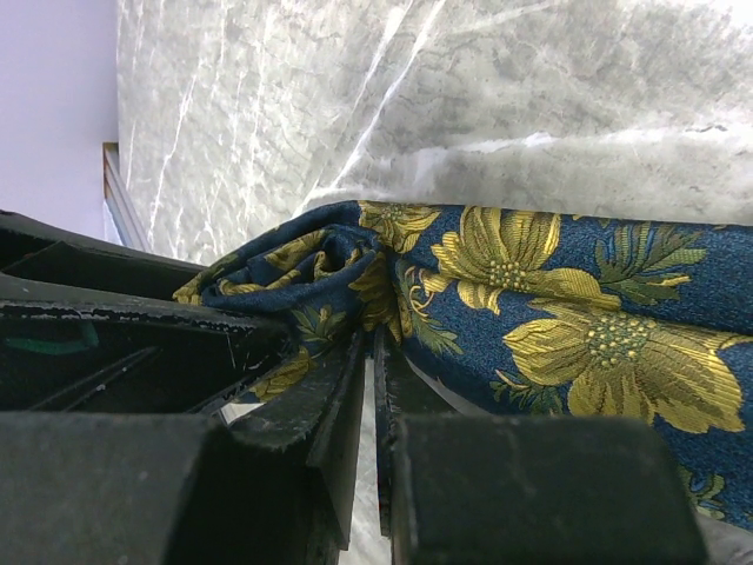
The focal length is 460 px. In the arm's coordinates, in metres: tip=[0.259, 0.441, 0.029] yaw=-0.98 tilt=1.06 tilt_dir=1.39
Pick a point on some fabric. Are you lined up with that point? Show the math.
Fabric: pixel (534, 312)
Spot straight below the gripper: (369, 337)
Offset right in the image ≈ 0.060 m
Offset up in the image ≈ 0.023 m
Image right, in the arm's axes = (cos(yaw), sin(yaw)) = (cos(-0.98), sin(-0.98)) = (0.557, -0.830)
Image up, in the arm's axes = (-sin(yaw), cos(yaw)) = (0.830, 0.557)
Move = offset right × image right + offset up × image up = 0.060 × (0.557, -0.830) + 0.023 × (0.830, 0.557) = (0.053, -0.037) m
Target = tip + move = (0.259, 0.441) + (0.053, -0.037) = (0.312, 0.404) m
Distance to move = √(0.053² + (-0.037)²) = 0.065 m
Lined up (within 0.02 m)? 0.065 ≥ 0.02, so no
